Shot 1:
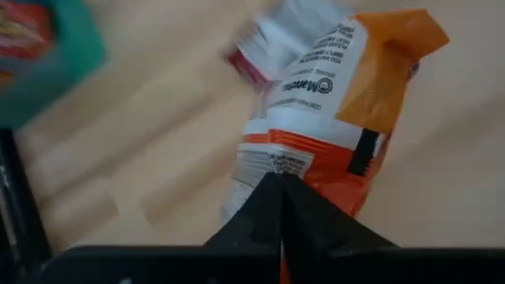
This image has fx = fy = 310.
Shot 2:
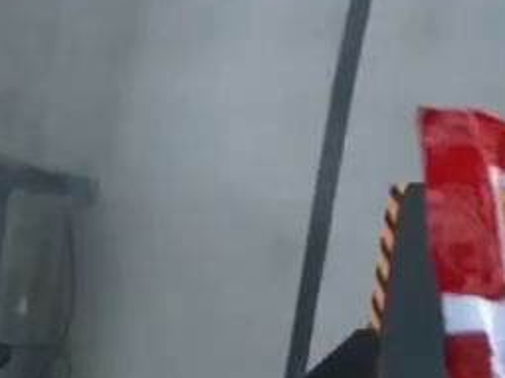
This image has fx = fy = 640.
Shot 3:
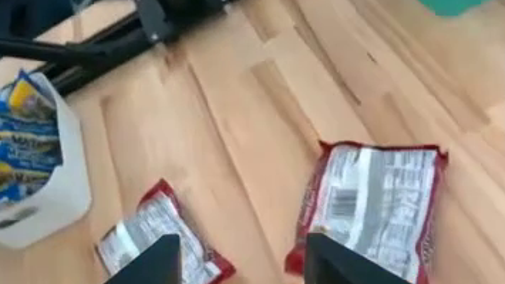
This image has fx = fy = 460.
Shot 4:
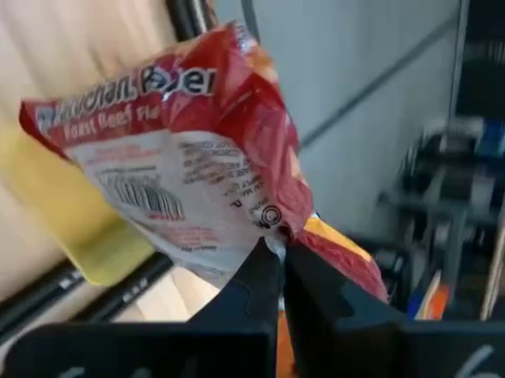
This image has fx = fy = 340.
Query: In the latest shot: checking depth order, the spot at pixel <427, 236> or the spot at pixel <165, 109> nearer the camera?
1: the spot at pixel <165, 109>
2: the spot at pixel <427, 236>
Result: 1
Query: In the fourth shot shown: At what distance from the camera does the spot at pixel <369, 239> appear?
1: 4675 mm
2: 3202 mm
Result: 2
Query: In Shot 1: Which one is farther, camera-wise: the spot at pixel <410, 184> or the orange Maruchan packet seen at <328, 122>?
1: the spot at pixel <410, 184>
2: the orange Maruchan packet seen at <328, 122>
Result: 1
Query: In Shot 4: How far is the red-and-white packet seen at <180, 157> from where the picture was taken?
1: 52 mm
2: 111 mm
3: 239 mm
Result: 2
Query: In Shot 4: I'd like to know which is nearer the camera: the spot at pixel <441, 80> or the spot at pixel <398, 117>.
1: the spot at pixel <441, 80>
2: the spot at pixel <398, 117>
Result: 2
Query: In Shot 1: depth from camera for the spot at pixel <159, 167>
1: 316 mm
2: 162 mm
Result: 1
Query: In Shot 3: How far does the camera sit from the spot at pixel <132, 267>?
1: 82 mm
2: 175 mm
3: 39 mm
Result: 1
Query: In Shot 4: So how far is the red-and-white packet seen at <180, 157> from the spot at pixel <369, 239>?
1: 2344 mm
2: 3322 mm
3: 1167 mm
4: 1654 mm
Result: 2
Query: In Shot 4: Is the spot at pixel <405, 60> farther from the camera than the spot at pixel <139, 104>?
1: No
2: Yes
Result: 2
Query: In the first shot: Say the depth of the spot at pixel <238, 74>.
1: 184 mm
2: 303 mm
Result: 2
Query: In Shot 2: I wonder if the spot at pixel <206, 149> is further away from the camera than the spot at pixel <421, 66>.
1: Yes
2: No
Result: 1
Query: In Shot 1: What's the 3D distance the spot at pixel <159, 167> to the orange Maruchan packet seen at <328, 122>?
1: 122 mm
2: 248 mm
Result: 2
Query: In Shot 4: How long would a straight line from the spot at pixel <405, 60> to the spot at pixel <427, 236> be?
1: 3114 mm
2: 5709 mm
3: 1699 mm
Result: 3
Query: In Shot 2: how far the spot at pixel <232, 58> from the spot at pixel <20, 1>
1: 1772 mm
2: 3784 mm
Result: 1
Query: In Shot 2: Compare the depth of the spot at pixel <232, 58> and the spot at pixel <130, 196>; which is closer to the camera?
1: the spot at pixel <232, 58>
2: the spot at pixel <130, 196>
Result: 1
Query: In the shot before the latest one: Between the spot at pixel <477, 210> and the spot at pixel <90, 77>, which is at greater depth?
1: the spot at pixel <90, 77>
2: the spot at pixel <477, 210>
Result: 1
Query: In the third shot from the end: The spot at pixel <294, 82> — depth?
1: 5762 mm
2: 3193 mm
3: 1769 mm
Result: 3
